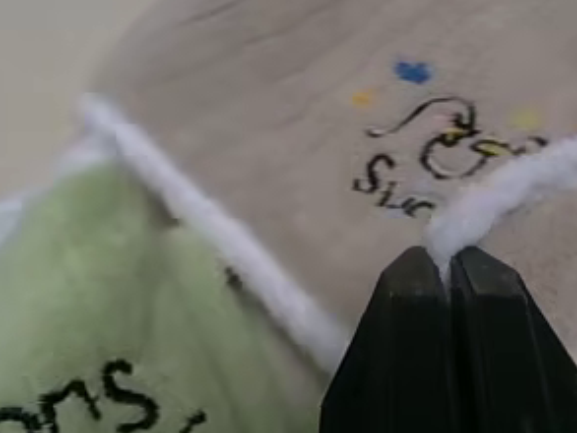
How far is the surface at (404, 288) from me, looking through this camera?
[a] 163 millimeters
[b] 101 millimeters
b

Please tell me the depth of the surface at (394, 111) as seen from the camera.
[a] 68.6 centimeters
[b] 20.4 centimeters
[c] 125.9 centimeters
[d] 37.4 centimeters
b

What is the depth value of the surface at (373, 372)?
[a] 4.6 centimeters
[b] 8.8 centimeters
b

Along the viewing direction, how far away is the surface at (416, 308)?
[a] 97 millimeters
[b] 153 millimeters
a

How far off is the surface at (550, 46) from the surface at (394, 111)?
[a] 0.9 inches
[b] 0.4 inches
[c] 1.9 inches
c

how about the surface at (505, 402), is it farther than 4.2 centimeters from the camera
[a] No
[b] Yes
b

